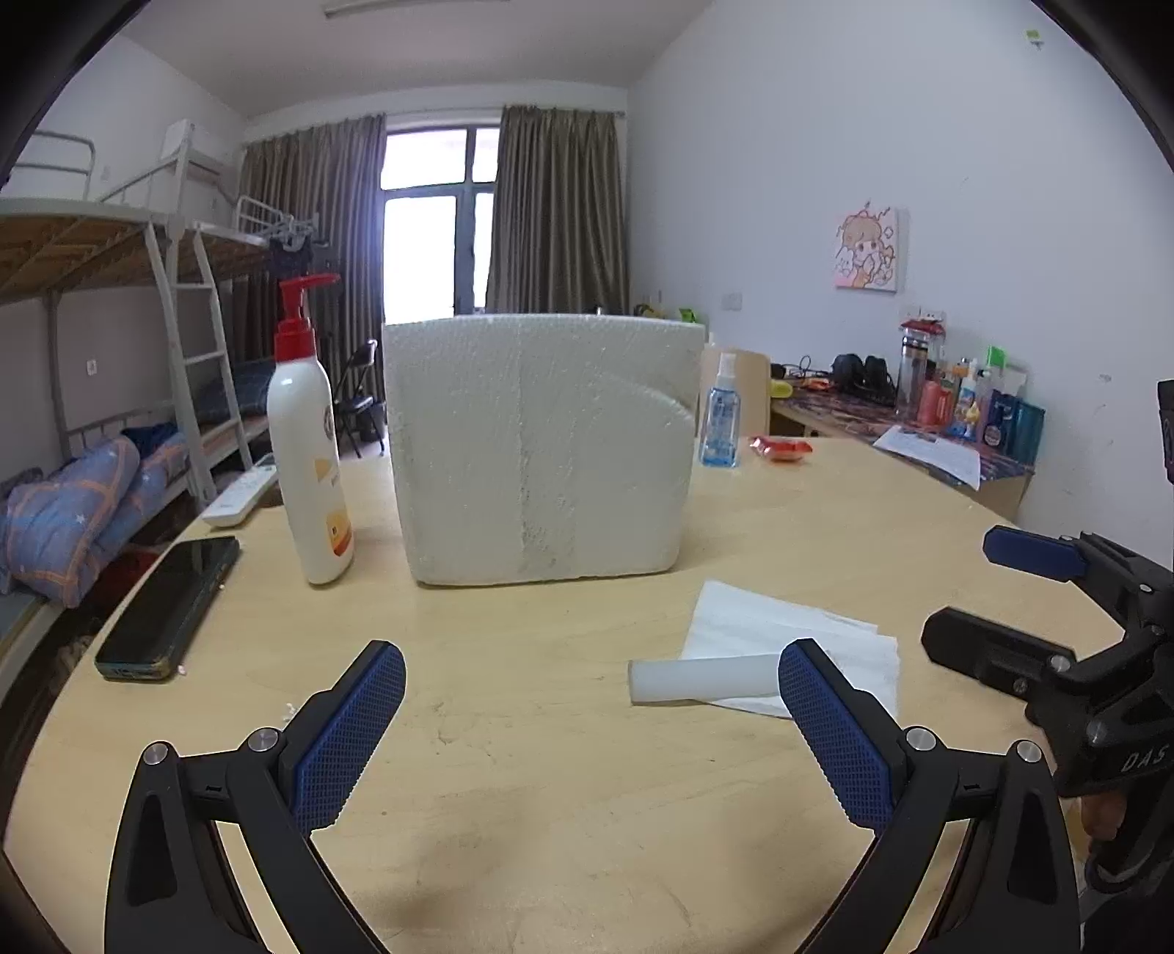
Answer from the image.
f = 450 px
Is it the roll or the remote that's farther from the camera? The remote.
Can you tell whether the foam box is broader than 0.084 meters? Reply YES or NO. YES.
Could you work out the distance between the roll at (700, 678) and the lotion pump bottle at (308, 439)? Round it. 0.26 meters.
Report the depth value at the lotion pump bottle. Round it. 0.23 meters.
